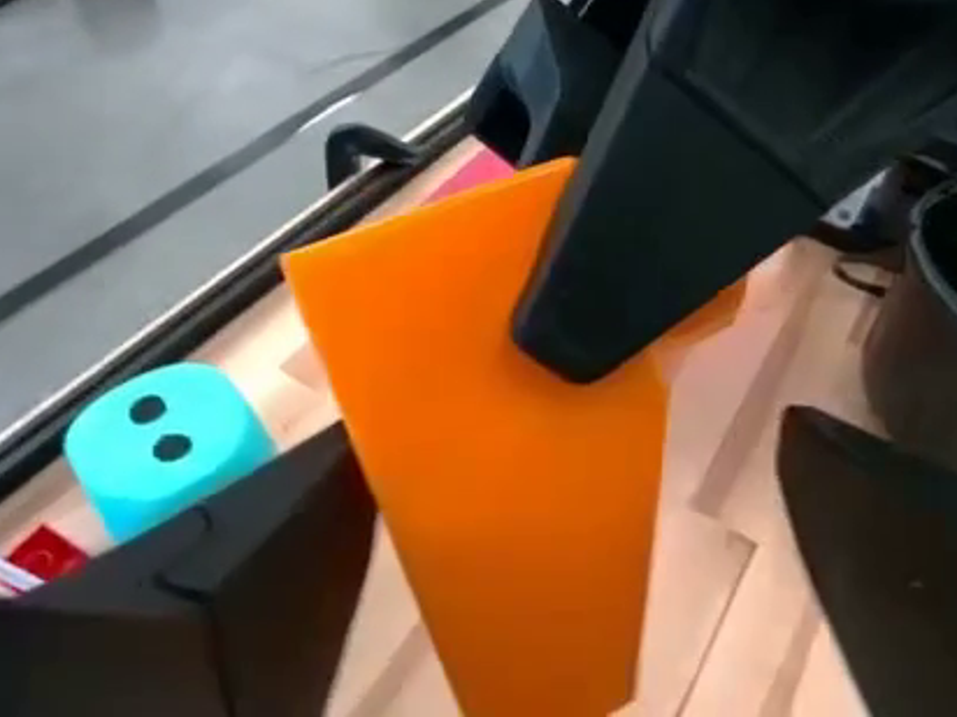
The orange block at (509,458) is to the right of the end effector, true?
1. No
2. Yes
1
